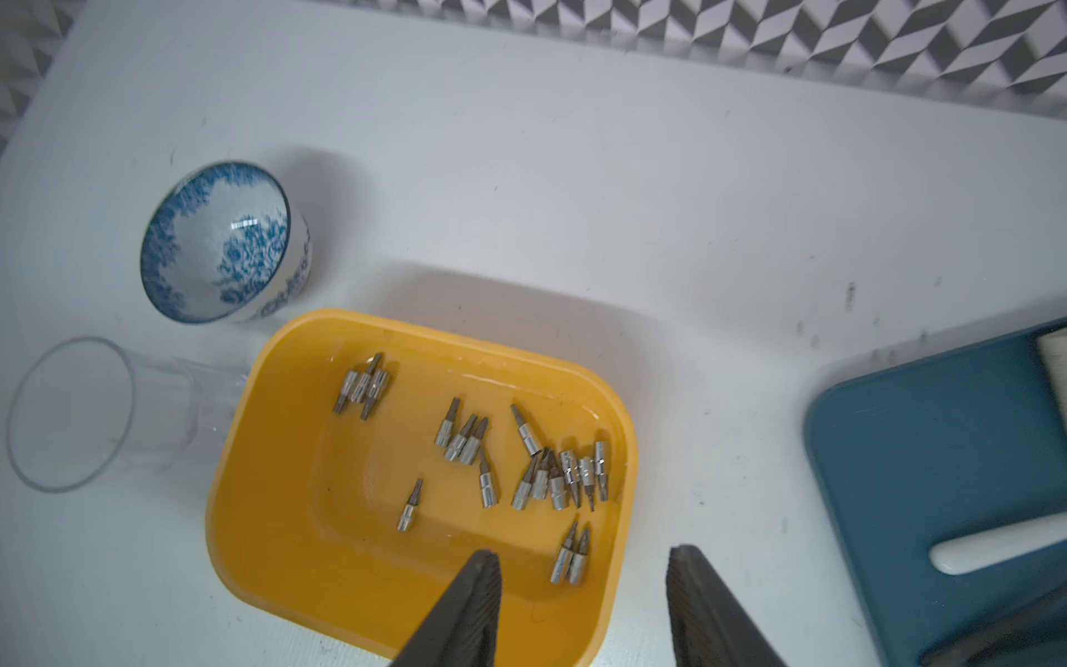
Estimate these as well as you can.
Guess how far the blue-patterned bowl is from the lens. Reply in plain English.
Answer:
That's 31 cm.
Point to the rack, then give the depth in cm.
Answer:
I don't see any rack in this image.
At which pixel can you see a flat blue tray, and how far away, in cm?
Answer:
(923,462), 24 cm
